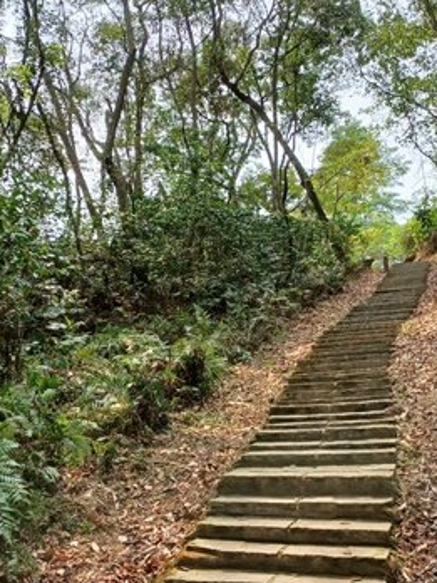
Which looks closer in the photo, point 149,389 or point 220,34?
point 149,389

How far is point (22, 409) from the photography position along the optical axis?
5386 millimetres

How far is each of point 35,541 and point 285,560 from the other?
5.87ft

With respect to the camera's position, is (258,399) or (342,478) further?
(258,399)

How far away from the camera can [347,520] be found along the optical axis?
4.52 meters

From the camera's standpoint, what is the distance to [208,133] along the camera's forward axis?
19762 millimetres

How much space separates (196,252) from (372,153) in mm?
14553

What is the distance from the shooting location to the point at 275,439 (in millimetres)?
6219

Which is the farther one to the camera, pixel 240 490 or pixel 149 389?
pixel 149 389

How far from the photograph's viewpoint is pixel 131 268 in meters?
11.1

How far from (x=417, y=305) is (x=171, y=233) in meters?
4.89

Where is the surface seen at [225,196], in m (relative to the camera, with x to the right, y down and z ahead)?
(0.14, -2.13, 13.75)

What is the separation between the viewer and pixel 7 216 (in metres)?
5.94

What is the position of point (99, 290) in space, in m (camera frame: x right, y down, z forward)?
(-2.13, -0.02, 10.86)

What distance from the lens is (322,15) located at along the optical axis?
18.1 meters

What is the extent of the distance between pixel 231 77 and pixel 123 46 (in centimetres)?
363

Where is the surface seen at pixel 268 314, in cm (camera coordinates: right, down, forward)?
(95, 43, 1173)

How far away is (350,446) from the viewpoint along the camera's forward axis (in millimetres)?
5636

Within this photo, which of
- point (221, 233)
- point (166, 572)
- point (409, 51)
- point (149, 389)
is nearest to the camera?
point (166, 572)

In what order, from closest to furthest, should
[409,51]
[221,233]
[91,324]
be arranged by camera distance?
1. [91,324]
2. [221,233]
3. [409,51]

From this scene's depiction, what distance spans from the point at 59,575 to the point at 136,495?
4.37ft

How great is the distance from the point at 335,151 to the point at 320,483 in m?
21.3

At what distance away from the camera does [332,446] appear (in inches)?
224
